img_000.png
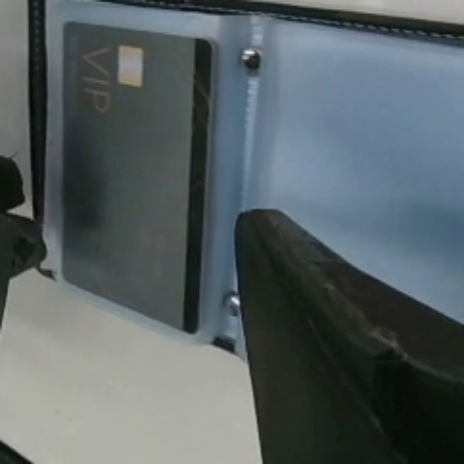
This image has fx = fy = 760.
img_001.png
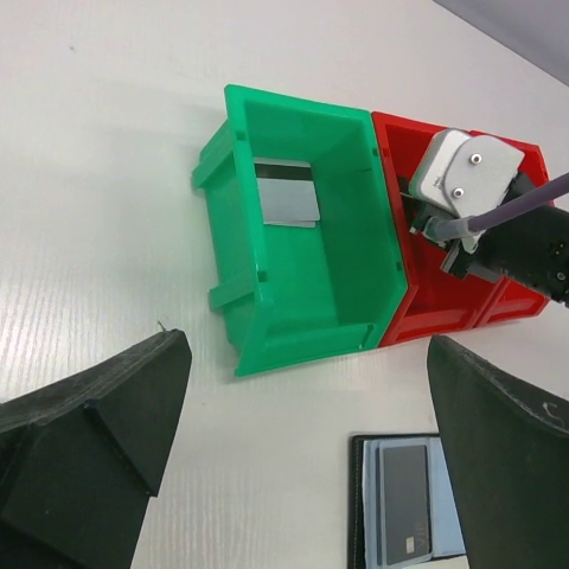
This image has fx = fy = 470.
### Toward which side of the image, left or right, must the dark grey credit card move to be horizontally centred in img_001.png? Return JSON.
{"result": "left"}

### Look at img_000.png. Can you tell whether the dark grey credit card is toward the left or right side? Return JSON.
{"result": "left"}

